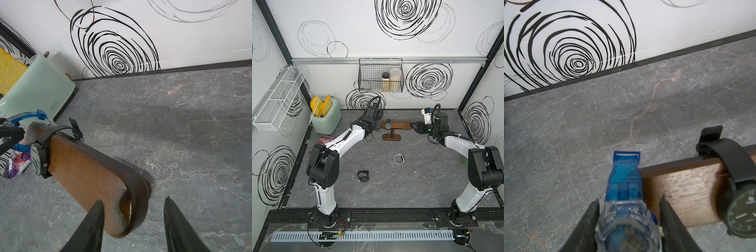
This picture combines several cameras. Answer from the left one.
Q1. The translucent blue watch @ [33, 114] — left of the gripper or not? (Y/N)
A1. Y.

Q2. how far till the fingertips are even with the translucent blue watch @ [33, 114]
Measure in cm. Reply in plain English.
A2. Around 15.8cm to go.

